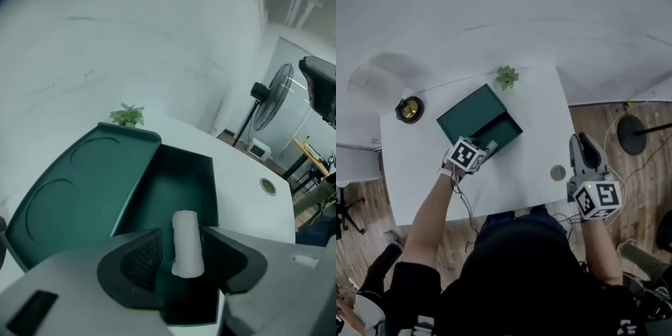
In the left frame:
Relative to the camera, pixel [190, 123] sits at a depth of 73.8 cm.
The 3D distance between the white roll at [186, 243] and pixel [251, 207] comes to 18.5 cm.
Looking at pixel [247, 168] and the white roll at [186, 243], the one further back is pixel [247, 168].
